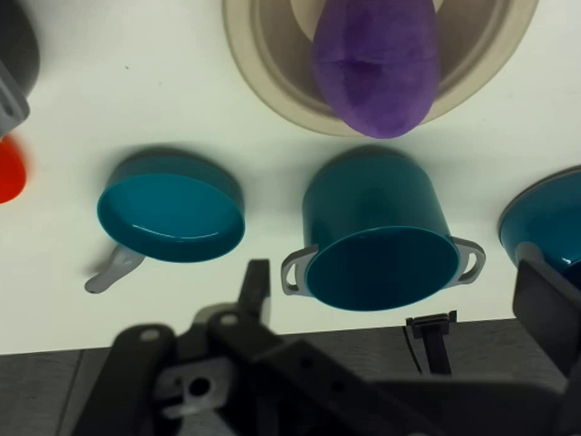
[request] Give the depth of the teal pan at pixel (x=172, y=212) relative to the camera. Reply in plain English.
[reply] In this image, the depth of the teal pan at pixel (x=172, y=212) is roughly 39.9 centimeters.
[request] Where along the depth axis is the teal pot at pixel (x=380, y=266), counting from the camera? Reply in plain English.
[reply] From the viewpoint of this photo, the teal pot at pixel (x=380, y=266) is 39.1 centimeters away.
[request] distance from camera to point (x=287, y=81)? Reply in plain English.
[reply] Looking through the camera, point (x=287, y=81) is about 26.7 centimeters away.
